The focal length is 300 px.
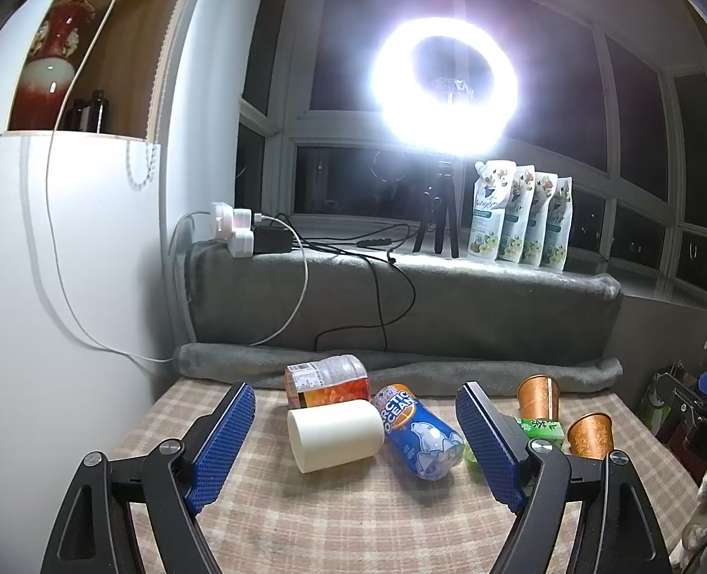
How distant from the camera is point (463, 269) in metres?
0.44

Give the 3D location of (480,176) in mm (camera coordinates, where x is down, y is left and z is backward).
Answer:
(-263, -296, -626)

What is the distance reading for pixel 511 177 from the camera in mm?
535

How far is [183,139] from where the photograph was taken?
0.45m

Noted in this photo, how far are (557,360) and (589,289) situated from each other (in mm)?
153

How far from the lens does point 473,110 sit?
0.47m

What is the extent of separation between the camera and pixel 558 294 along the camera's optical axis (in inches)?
17.23

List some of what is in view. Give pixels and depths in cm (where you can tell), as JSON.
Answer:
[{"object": "blue Arctic Ocean can", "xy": [422, 439], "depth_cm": 27.9}, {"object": "cream cup", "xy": [335, 434], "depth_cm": 28.0}, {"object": "orange-labelled bottle", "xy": [327, 383], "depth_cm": 34.9}, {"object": "checked tablecloth", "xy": [362, 531], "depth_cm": 21.7}, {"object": "white cabinet", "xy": [45, 322]}]

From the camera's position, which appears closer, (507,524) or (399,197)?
(507,524)

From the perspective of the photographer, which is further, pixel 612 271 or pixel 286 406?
pixel 612 271

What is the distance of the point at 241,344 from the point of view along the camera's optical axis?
0.48 metres

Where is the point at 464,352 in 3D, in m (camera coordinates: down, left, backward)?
(0.109, -0.187, -0.472)

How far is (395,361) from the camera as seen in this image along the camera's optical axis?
0.46 meters

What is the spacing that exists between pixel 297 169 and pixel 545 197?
94.2 cm

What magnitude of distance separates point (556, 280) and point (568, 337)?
121mm

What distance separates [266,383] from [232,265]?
0.19m

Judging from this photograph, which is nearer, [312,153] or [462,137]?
[462,137]

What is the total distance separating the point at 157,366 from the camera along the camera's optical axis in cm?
43.8
